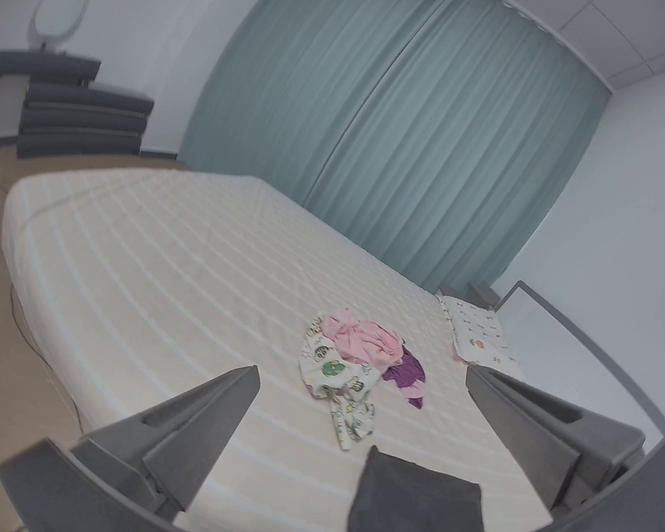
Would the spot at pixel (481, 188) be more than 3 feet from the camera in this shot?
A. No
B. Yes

B

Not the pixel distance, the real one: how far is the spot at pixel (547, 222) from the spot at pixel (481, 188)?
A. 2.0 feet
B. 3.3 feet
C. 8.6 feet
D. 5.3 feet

A

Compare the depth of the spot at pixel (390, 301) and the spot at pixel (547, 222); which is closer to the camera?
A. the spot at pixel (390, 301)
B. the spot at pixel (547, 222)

A

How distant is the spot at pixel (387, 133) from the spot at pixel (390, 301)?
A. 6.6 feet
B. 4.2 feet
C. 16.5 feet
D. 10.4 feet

B

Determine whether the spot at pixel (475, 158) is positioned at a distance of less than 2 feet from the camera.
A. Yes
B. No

B

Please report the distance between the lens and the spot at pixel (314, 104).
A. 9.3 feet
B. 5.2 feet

B

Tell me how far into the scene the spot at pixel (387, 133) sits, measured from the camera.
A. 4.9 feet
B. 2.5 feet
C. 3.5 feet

A

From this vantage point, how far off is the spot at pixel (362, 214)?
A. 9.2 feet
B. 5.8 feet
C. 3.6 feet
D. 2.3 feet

B

